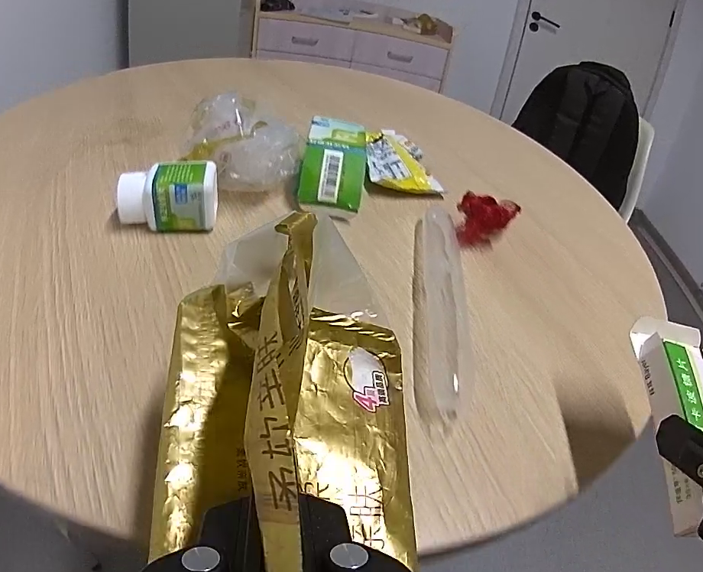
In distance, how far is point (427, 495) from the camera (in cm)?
19.3

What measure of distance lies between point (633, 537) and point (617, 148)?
100.6 cm

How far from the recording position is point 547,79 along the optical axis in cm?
108.5

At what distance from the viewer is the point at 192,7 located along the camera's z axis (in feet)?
4.106

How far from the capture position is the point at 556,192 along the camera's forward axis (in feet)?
1.712

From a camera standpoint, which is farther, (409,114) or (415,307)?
(409,114)

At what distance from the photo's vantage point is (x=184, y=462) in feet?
0.431

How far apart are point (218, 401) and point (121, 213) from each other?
20.3cm

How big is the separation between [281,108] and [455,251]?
1.040 feet

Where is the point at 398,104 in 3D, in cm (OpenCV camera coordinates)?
(7.6, -26.7, 65.5)

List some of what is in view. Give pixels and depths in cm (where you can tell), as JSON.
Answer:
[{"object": "yellow wrapper", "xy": [397, 164], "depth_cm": 42.6}, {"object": "clear plastic tube", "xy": [439, 320]}, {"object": "round wooden table", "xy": [8, 282], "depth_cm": 24.1}, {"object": "white pill bottle", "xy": [172, 198], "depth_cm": 28.8}, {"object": "gold foil snack bag", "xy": [336, 404], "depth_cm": 15.4}, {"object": "green carton", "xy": [332, 171], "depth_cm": 34.5}]

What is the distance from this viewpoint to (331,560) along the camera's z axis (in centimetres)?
7.3

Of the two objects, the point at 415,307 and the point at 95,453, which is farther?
the point at 415,307

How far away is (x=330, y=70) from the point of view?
30.14 inches

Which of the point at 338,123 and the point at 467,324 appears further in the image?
the point at 338,123

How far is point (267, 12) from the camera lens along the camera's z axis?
5.369ft

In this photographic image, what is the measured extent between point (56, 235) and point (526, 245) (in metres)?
0.376

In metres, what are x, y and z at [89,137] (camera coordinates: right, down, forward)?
(-0.267, -0.168, 0.425)
